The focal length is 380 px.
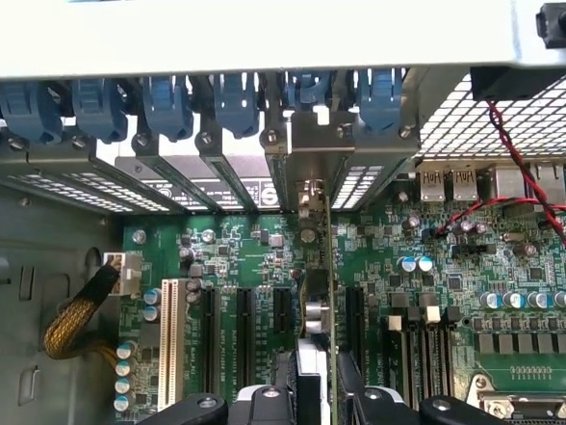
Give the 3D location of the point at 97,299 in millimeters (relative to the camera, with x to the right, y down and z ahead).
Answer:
(-78, 37, 159)

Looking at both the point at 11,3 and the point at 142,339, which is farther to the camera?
the point at 142,339

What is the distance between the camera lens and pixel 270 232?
0.222m

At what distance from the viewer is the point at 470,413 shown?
0.321ft

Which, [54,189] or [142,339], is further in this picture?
[142,339]

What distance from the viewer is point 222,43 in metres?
0.077

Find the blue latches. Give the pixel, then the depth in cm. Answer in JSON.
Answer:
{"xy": [167, 105], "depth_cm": 10.5}

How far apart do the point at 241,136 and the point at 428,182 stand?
0.130 meters

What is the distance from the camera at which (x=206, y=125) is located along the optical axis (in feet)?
0.384

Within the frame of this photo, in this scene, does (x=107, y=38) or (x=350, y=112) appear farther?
(x=350, y=112)

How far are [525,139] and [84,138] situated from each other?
0.174m

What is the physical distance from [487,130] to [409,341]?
4.55 inches

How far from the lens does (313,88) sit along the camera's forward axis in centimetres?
11.1

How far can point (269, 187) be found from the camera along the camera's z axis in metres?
0.223

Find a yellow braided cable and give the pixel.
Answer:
(72, 316)

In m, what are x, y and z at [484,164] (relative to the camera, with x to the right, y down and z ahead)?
(0.104, -0.025, 0.195)

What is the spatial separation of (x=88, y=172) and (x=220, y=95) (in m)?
0.062

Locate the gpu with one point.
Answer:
[316, 312]

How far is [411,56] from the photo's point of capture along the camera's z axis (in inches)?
2.95

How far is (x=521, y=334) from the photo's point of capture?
0.201 metres
